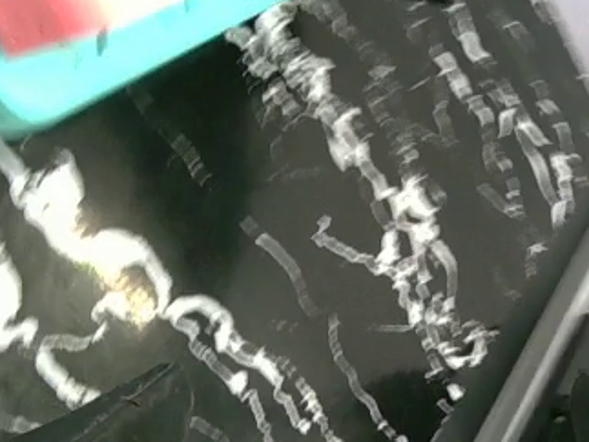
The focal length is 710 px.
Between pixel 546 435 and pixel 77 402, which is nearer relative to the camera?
pixel 77 402

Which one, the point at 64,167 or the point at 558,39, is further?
the point at 558,39

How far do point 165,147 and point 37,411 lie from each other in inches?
4.35

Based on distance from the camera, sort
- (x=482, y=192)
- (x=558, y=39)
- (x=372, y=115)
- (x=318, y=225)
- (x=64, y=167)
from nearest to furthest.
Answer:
(x=64, y=167) → (x=318, y=225) → (x=372, y=115) → (x=482, y=192) → (x=558, y=39)

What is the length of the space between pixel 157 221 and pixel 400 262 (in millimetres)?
133

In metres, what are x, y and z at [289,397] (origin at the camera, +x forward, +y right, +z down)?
(0.300, -0.002, 0.075)

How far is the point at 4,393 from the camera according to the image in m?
0.235

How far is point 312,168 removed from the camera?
33.9 cm

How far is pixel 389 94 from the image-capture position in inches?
15.14

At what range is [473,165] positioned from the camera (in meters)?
0.418

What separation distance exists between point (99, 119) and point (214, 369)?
103mm

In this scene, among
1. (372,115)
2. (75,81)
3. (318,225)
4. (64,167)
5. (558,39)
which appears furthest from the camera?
(558,39)

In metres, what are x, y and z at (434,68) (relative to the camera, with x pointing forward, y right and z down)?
(0.414, 0.082, -0.088)

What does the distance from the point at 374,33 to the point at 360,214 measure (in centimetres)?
10.3

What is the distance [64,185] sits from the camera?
0.865 feet

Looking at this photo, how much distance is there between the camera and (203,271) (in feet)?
0.951

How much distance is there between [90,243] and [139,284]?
0.074ft

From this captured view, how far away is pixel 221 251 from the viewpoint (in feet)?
0.974

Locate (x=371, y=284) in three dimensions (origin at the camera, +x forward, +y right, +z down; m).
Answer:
(0.345, 0.038, 0.031)

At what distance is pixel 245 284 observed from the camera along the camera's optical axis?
0.301 meters

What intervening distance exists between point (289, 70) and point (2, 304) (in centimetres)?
16.7

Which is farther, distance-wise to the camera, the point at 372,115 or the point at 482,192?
the point at 482,192

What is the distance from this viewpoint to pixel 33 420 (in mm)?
238
